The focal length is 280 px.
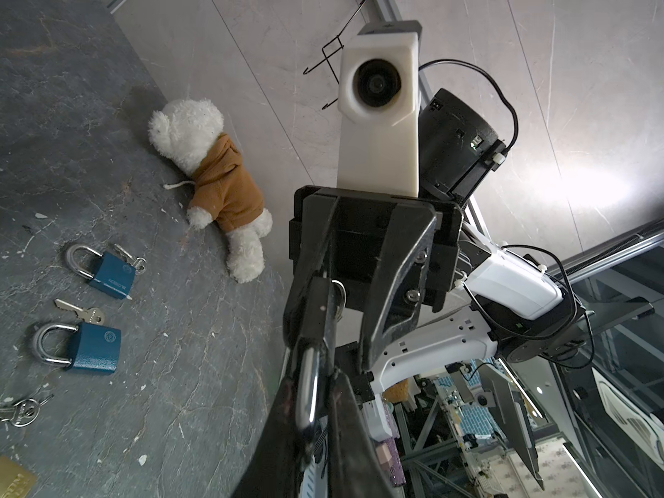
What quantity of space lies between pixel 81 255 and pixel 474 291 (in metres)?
0.420

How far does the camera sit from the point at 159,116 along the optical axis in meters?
0.407

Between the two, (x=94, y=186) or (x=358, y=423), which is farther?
(x=94, y=186)

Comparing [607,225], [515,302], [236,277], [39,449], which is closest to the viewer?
[39,449]

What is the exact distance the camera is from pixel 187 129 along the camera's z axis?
43.2 cm

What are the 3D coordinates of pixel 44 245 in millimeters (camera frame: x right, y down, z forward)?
(-259, -3, 235)

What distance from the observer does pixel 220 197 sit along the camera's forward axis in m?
0.466

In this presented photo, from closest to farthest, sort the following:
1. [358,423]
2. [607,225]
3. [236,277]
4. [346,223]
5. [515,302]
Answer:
[358,423] → [346,223] → [515,302] → [236,277] → [607,225]

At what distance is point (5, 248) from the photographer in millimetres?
208

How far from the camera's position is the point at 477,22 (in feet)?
1.842

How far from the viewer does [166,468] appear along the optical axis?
0.842 ft

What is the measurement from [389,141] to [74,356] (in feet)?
0.919

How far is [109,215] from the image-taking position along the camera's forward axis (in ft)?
1.017

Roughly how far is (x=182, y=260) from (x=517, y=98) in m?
0.728

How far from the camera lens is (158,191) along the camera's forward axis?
40.8 centimetres

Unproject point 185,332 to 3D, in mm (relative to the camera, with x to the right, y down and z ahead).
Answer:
(-184, 97, 342)

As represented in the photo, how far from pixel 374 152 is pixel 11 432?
28.6 centimetres

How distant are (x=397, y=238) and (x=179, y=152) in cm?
43.7

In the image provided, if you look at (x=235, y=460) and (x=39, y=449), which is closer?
(x=39, y=449)

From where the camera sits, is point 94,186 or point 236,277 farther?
point 236,277

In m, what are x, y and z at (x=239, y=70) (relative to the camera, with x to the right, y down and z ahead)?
(-0.206, -0.370, 0.590)

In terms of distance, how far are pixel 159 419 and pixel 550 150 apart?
0.846 meters

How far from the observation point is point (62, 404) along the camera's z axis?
0.205 meters
